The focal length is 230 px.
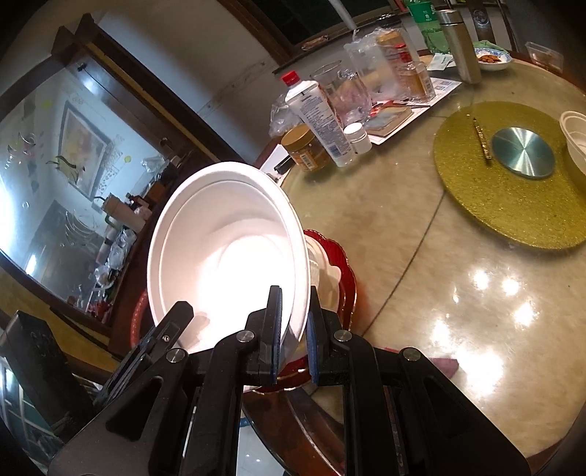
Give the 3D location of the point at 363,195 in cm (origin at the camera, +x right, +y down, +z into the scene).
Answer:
(12.0, -7.2, 35.6)

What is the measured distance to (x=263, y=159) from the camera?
67.6 cm

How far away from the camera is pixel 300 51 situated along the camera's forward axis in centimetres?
111.9

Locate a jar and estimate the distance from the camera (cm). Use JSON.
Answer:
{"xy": [306, 147], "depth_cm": 38.1}

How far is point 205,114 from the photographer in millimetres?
1559

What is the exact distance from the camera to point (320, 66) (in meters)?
1.163

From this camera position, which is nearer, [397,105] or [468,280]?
[468,280]

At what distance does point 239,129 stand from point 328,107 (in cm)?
159.3

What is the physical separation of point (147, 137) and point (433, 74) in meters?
1.595

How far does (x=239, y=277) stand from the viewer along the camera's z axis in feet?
0.562

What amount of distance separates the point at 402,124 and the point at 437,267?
0.283 metres

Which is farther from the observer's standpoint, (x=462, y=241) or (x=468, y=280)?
(x=462, y=241)

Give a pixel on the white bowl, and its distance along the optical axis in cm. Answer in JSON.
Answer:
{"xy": [227, 264], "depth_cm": 18.0}

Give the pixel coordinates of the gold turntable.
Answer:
(513, 190)

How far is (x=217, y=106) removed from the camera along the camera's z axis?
4.902 feet

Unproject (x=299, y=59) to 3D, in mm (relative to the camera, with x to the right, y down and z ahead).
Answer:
(60, -1177, 1134)

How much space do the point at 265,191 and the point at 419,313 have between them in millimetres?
214

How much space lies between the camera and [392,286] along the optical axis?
0.251m

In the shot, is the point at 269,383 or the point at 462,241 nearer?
the point at 269,383

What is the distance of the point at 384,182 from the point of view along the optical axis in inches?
13.52
